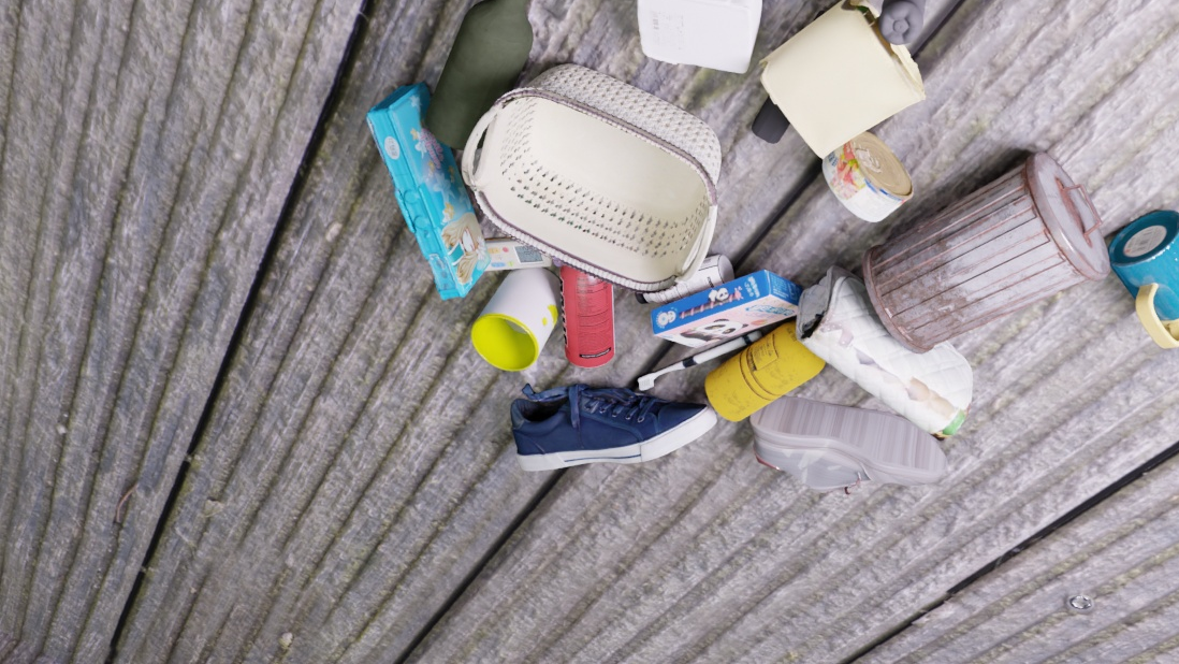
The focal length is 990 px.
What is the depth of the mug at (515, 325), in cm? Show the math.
Opposite edges: (546, 268), (491, 365)
True size parallel to the image plane ~ 13.1 cm
Size in pixels = sqrt((546 - 491)**2 + (365 - 268)**2) = 112 px
Distance = focal length * true size / size in pixels = 990 * 13.1 / 112 = 115.8 cm
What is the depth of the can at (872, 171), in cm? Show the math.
Opposite edges: (842, 145), (891, 214)
True size parallel to the image plane ~ 8.2 cm
Size in pixels = sqrt((891 - 842)**2 + (214 - 145)**2) = 85 px
Distance = focal length * true size / size in pixels = 990 * 8.2 / 85 = 95.5 cm
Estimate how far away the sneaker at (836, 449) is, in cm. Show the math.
Opposite edges: (752, 433), (946, 467)
True size parallel to the image plane ~ 23.6 cm
Size in pixels = sqrt((946 - 752)**2 + (467 - 433)**2) = 197 px
Distance = focal length * true size / size in pixels = 990 * 23.6 / 197 = 118.6 cm
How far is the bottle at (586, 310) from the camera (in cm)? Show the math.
Opposite edges: (580, 269), (587, 368)
True size parallel to the image plane ~ 11.6 cm
Size in pixels = sqrt((587 - 580)**2 + (368 - 269)**2) = 99 px
Distance = focal length * true size / size in pixels = 990 * 11.6 / 99 = 116.0 cm
